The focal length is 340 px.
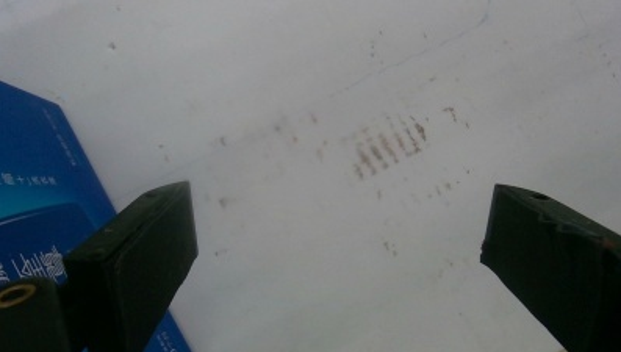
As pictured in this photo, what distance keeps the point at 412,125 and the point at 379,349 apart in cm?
19.6

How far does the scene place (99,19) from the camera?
0.893 feet

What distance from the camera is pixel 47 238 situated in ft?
0.593

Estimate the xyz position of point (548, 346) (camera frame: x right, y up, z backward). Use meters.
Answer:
(0.216, -0.155, -0.309)

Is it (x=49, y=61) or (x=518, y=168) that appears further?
(x=518, y=168)

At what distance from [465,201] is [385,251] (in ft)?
0.279

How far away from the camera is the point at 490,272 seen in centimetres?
30.5

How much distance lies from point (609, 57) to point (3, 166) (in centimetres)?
47.9

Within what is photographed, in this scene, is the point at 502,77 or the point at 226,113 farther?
the point at 502,77

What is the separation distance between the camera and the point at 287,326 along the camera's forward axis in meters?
0.284

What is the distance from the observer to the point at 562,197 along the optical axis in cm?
31.4

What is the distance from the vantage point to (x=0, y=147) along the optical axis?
18.1 centimetres

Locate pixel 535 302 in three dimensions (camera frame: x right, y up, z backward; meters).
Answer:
(0.052, -0.029, -0.078)

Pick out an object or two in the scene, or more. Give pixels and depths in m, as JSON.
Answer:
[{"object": "blue box", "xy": [22, 199], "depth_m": 0.177}]

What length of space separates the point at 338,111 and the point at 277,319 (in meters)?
0.183

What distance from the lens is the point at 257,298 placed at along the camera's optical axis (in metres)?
0.282

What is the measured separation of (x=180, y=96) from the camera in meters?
0.278
